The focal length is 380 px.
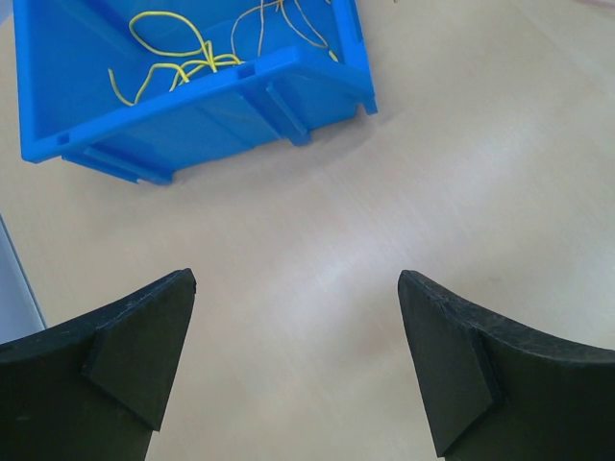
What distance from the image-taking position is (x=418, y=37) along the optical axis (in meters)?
0.30

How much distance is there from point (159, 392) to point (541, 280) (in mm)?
249

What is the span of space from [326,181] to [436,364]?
0.707 feet

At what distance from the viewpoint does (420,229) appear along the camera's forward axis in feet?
0.93

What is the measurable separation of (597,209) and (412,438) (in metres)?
0.20

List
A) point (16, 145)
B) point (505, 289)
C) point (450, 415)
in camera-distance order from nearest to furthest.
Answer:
point (450, 415) → point (505, 289) → point (16, 145)

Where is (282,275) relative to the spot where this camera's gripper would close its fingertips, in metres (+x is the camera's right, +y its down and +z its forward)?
(-0.016, 0.016, 0.159)

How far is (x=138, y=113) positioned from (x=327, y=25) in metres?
0.18

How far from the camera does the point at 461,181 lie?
27.8 cm

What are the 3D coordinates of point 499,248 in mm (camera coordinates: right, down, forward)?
(134, 9, 265)

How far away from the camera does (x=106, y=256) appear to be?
1.182 feet

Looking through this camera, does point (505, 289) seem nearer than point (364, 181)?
Yes

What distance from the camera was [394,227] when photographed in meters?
0.29

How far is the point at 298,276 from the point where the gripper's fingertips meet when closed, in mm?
156

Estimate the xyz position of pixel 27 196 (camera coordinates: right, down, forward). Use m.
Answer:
(-0.303, -0.042, 0.398)

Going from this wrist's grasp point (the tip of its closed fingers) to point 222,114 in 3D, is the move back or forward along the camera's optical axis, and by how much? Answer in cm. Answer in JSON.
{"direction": "forward", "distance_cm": 10.3}

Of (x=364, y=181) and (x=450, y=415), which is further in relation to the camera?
(x=364, y=181)

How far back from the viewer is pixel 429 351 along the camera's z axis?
0.379ft

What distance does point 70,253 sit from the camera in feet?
1.23

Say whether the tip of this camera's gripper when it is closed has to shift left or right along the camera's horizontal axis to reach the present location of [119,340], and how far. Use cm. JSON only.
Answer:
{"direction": "left", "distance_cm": 4.2}

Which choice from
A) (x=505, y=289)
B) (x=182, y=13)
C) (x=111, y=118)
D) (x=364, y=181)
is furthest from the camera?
(x=182, y=13)

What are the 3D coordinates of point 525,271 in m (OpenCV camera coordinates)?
(0.149, 0.025, 0.259)

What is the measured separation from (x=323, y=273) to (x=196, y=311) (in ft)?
0.39

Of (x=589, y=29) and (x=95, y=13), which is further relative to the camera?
(x=95, y=13)

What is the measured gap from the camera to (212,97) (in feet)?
0.73

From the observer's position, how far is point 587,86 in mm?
262

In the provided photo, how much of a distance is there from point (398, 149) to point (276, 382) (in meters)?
0.21
